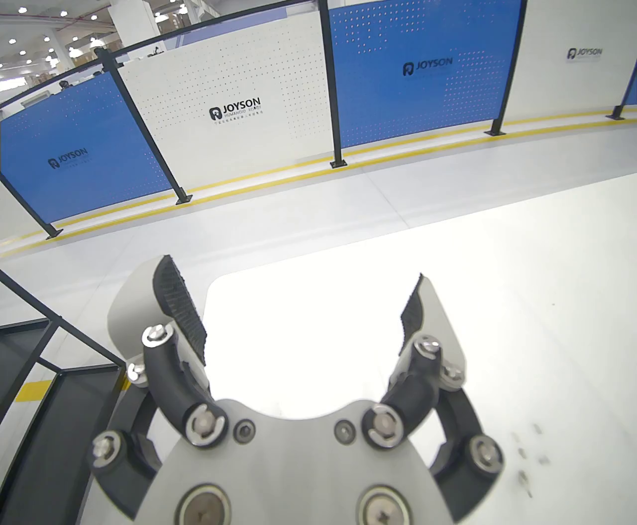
How far away from the viewer does pixel (302, 369) sit in meters? Just the number.

0.28

What's the distance from my viewpoint to pixel (391, 51) in meters? Just the number.

1.58

Tell me the distance from the viewpoint to pixel (250, 235). Use meters. Just the number.

1.64

what depth is pixel (385, 183) at
Use meters. Just the number.

1.78

